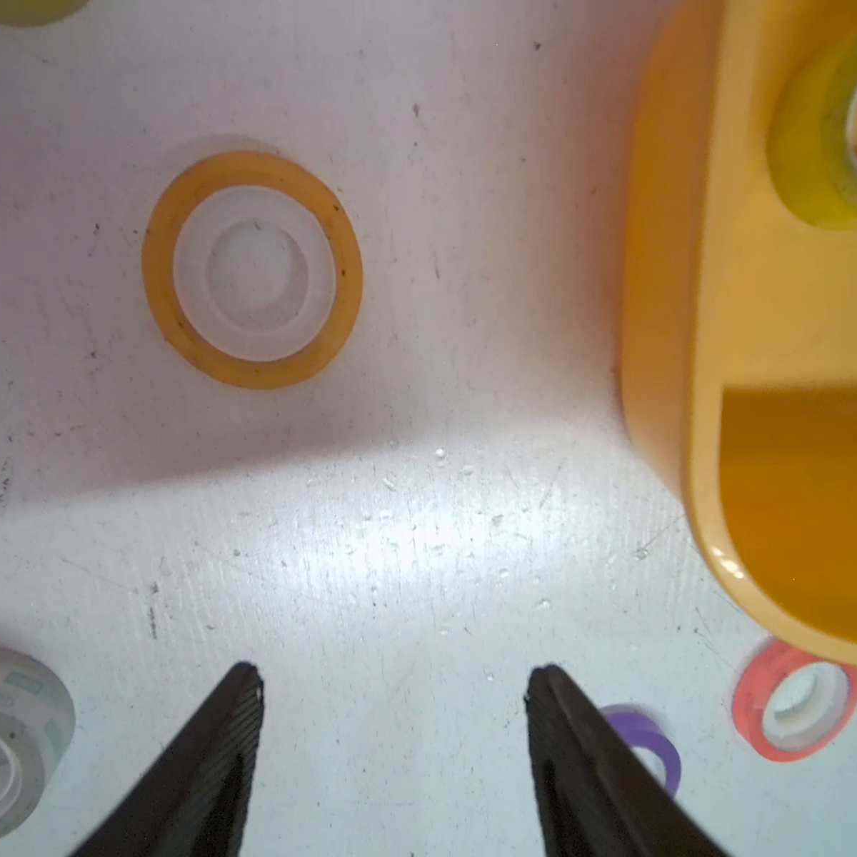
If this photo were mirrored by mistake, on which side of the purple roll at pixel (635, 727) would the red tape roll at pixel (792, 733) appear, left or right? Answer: left
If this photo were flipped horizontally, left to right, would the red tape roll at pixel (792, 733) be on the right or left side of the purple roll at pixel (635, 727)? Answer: left
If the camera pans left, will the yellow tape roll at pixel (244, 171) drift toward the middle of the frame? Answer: yes
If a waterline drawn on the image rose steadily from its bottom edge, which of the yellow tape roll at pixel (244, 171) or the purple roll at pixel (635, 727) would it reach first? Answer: the purple roll
